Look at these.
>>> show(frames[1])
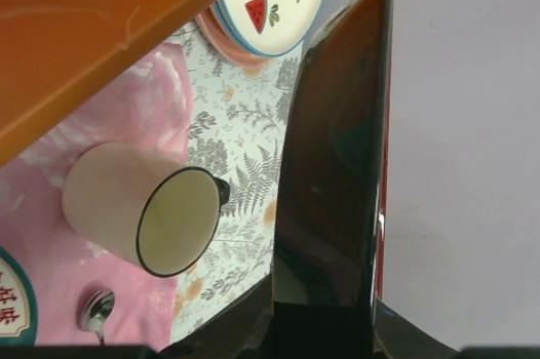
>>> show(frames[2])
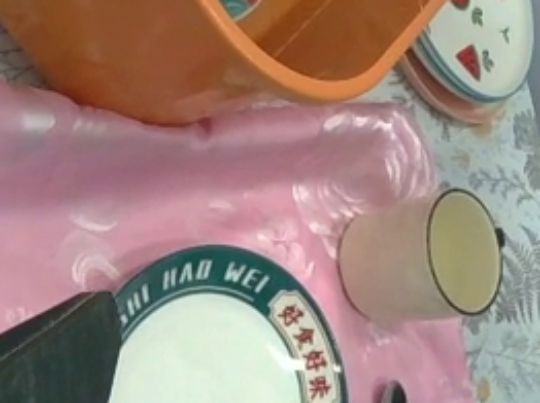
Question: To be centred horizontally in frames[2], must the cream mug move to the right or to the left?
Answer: left

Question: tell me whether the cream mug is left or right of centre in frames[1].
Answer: left

